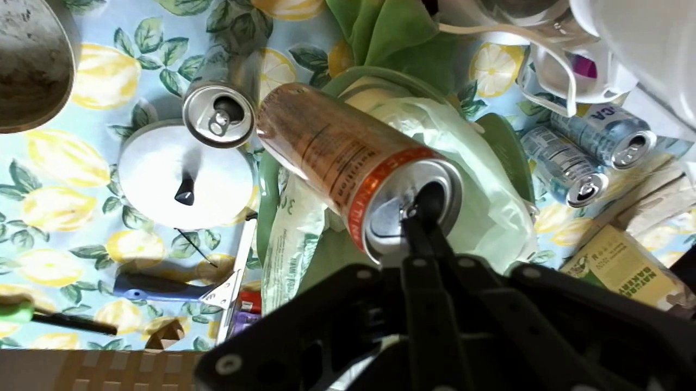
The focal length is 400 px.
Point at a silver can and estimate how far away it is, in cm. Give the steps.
Position in the image: (571, 175)
Edges: (523, 135), (597, 198)
Size in the image = √((597 - 523)² + (198 - 135)²) = 97 px
Actual size ≈ 12.4 cm
Distance = focal length · actual size / size in the image = 400 · 12.4 / 97 = 51.1 cm
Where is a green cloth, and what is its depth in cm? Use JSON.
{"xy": [397, 41], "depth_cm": 40.4}
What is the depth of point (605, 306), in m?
0.104
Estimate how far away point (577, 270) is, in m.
0.759
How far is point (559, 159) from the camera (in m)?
0.502
